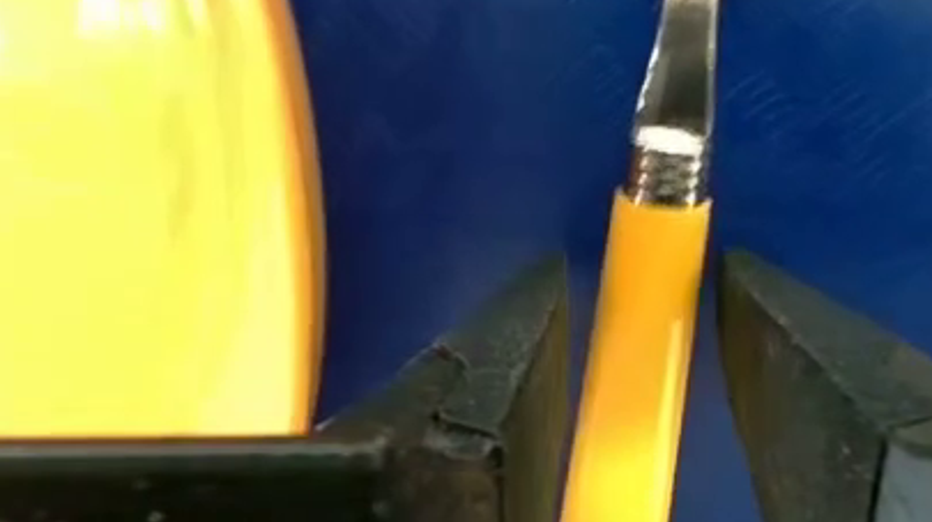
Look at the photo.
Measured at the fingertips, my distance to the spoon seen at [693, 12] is 1.5 inches.
